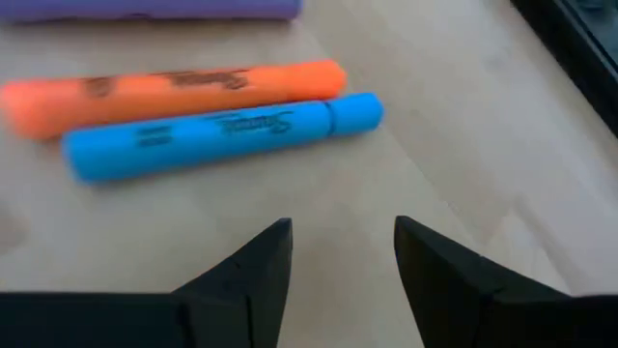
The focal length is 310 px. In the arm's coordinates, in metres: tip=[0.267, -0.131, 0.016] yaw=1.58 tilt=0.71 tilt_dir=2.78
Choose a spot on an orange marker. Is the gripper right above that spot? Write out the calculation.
Orange marker: at (52, 106)
Spot straight below the gripper: (320, 234)
Offset right in the image ~ -0.094 m
Offset up in the image ~ 0.034 m
Image right, in the arm's axes = (cos(yaw), sin(yaw)) = (cos(1.58), sin(1.58)) = (-0.009, 1.000)
Image up, in the arm's axes = (-sin(yaw), cos(yaw)) = (-1.000, -0.009)
Move = offset right * image right + offset up * image up = -0.094 * (-0.009, 1.000) + 0.034 * (-1.000, -0.009) = (-0.033, -0.094) m
New position = tip + move = (0.267, -0.131) + (-0.033, -0.094) = (0.234, -0.225) m
Length of the move = sqrt((-0.033)**2 + (-0.094)**2) = 0.100 m
Lined up (within 0.02 m)? 0.100 >= 0.02, so no
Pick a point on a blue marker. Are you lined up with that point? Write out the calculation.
Blue marker: at (119, 151)
Spot straight below the gripper: (320, 234)
Offset right in the image ~ -0.073 m
Offset up in the image ~ 0.022 m
Image right, in the arm's axes = (cos(yaw), sin(yaw)) = (cos(1.58), sin(1.58)) = (-0.009, 1.000)
Image up, in the arm's axes = (-sin(yaw), cos(yaw)) = (-1.000, -0.009)
Move = offset right * image right + offset up * image up = -0.073 * (-0.009, 1.000) + 0.022 * (-1.000, -0.009) = (-0.021, -0.073) m
New position = tip + move = (0.267, -0.131) + (-0.021, -0.073) = (0.246, -0.204) m
Length of the move = sqrt((-0.021)**2 + (-0.073)**2) = 0.076 m
Lined up (within 0.02 m)? 0.076 >= 0.02, so no
